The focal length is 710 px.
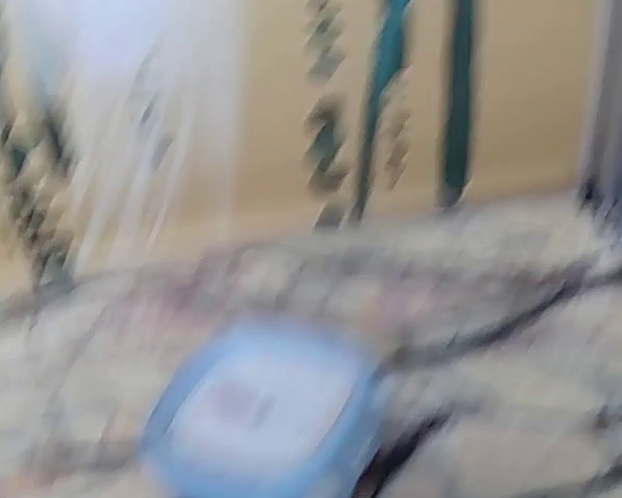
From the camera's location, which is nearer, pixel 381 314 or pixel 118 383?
pixel 118 383

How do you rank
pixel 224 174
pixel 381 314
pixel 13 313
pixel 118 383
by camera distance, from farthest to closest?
pixel 224 174
pixel 13 313
pixel 381 314
pixel 118 383

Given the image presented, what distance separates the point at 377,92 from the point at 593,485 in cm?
27.1

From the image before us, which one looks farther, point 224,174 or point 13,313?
point 224,174

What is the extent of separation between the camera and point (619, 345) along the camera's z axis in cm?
35.2

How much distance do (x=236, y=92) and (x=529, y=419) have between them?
0.831ft

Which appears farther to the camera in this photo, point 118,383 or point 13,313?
point 13,313

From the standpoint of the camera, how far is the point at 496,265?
0.41m

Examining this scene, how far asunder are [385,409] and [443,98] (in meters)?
0.22

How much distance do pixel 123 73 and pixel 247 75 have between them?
0.07m

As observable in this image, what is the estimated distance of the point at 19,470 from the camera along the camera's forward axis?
1.034ft

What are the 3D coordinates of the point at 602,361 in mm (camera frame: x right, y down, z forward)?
(152, 56, 343)

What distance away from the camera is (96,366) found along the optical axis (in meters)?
0.37

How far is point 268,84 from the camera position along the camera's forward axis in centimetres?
42.2

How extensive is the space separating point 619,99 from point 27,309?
0.42m

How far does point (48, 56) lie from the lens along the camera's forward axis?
38.0cm

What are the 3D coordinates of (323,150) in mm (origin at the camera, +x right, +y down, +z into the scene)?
(7, -64, 456)

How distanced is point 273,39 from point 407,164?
5.12 inches

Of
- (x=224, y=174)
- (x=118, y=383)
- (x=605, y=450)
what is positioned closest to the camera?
(x=605, y=450)

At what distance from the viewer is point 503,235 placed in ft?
1.43

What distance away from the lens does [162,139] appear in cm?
42.8

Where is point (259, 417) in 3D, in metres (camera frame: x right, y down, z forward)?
(-0.022, 0.070, 0.289)

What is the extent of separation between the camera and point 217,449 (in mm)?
274
